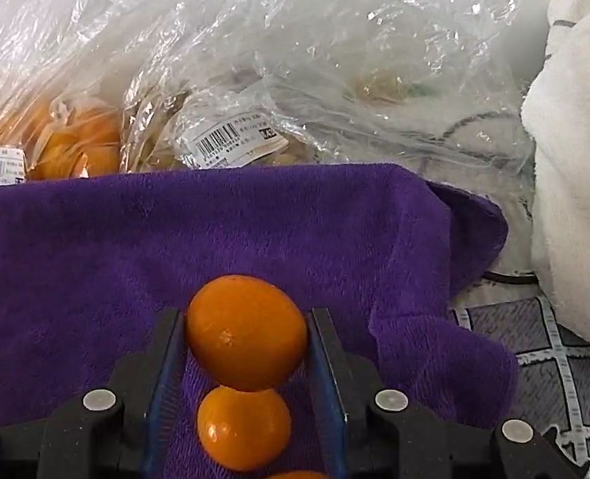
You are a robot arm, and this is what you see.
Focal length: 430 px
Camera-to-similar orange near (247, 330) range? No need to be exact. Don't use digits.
eleven centimetres
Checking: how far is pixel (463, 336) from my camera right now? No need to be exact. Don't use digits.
thirteen centimetres
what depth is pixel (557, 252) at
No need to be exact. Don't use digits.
seventeen centimetres
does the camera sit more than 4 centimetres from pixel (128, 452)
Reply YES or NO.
YES
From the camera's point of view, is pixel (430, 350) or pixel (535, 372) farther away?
pixel (535, 372)
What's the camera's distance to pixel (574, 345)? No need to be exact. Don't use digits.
sixteen centimetres
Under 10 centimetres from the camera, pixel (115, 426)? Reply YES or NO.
YES
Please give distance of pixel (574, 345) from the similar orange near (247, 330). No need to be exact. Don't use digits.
fifteen centimetres
